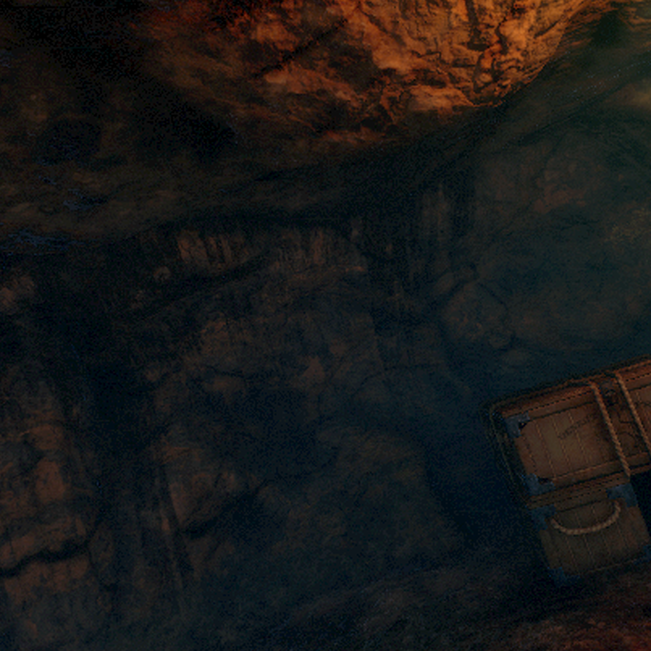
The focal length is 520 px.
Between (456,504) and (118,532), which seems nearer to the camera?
(118,532)

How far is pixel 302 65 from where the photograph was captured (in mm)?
4068

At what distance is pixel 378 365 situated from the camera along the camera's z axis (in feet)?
30.3

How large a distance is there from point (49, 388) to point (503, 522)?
20.4ft

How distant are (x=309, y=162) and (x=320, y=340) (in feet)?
13.8

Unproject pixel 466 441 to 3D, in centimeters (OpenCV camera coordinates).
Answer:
(244, 201, 882)

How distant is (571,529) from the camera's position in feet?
15.9

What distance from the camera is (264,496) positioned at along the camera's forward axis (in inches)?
297

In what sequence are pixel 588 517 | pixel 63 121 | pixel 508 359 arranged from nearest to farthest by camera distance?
pixel 63 121 → pixel 588 517 → pixel 508 359

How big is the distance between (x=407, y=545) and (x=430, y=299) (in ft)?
13.7

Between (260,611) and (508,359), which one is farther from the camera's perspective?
(508,359)

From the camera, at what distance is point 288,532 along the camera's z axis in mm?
7555

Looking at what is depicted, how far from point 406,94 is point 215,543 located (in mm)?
6159

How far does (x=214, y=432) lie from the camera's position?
7767 millimetres

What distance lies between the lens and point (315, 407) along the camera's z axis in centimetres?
907

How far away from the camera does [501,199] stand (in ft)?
27.0

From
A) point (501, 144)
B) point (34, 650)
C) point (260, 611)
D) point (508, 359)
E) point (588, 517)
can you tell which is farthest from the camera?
point (508, 359)

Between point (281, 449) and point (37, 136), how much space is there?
5.66 meters

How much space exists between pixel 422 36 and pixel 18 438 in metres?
6.08

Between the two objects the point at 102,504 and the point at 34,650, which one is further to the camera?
the point at 102,504

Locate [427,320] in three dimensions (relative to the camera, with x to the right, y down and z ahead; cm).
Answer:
(179, -8, 897)

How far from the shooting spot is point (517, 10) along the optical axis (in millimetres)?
3674

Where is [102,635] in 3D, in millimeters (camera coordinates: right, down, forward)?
(-2537, 3545, 5933)
